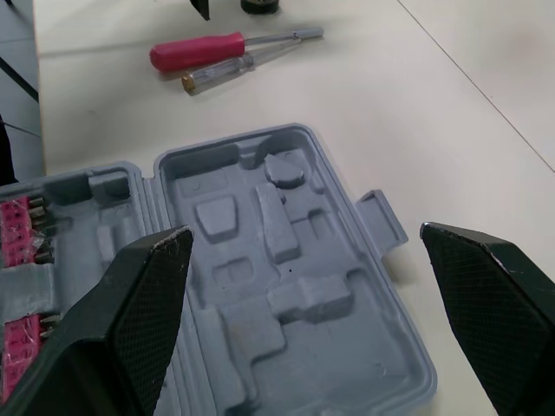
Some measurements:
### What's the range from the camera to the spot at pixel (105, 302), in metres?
It's roughly 0.06 metres from the lens.

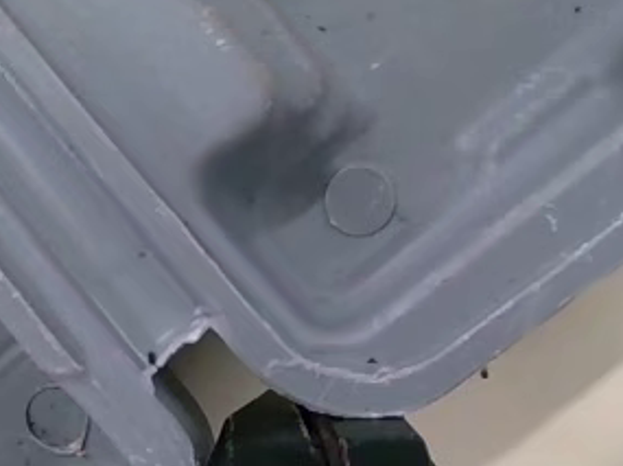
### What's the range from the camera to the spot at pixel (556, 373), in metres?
It's roughly 0.11 metres from the lens.

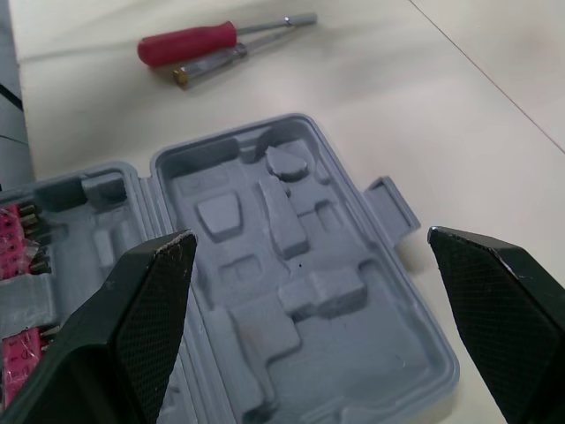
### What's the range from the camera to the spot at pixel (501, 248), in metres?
It's roughly 0.07 metres from the lens.

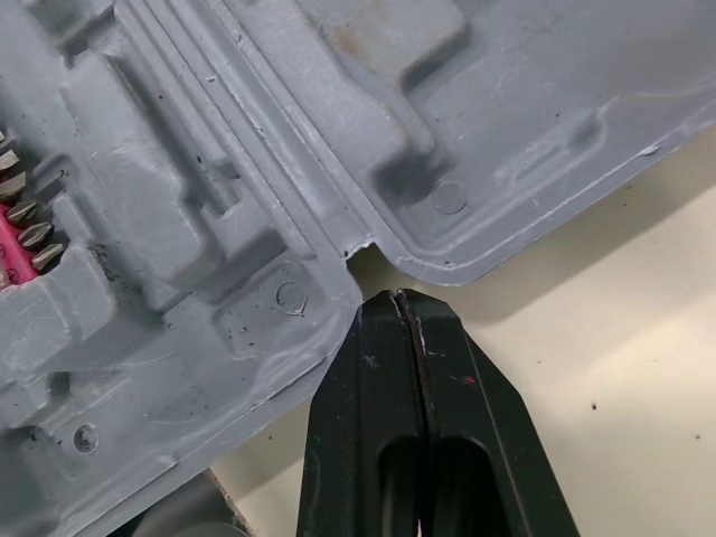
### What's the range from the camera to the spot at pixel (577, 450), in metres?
It's roughly 0.10 metres from the lens.

